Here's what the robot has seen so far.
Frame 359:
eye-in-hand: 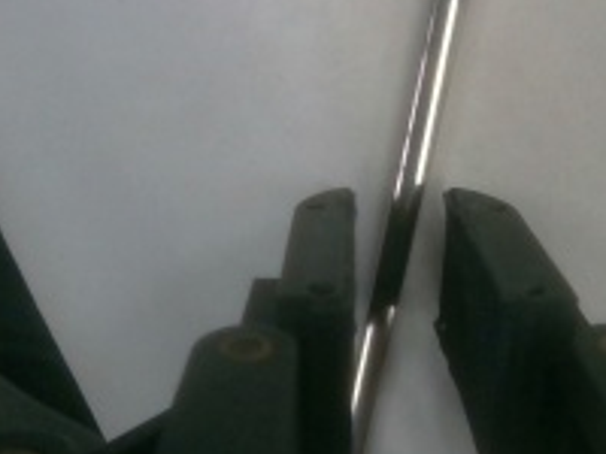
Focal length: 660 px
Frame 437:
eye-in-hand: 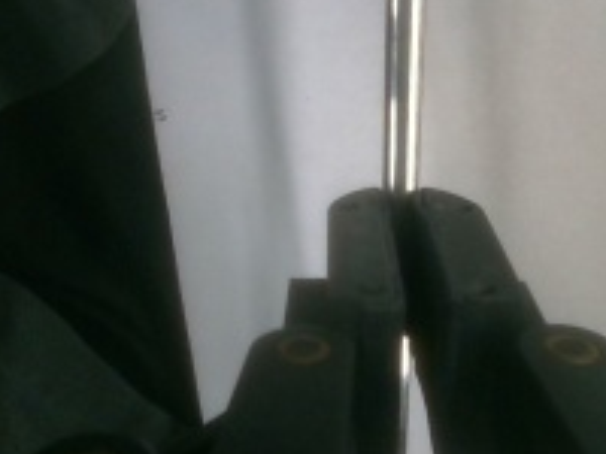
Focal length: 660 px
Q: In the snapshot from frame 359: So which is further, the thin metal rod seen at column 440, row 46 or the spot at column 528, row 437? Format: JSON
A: {"result": "thin metal rod seen at column 440, row 46"}
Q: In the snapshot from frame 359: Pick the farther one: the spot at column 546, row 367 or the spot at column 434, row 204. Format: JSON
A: {"result": "spot at column 434, row 204"}
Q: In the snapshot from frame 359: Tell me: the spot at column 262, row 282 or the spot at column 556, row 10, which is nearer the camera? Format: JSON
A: {"result": "spot at column 262, row 282"}
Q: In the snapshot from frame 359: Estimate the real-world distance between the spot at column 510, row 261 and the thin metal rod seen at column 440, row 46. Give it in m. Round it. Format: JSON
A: {"result_m": 0.05}
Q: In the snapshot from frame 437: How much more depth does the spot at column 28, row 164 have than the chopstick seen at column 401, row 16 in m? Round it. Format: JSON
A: {"result_m": 0.13}
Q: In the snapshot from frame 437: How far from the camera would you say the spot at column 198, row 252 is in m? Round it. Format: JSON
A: {"result_m": 0.16}
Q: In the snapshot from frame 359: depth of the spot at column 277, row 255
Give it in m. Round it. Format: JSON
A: {"result_m": 0.12}
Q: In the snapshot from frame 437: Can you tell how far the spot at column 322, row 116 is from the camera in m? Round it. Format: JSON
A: {"result_m": 0.16}
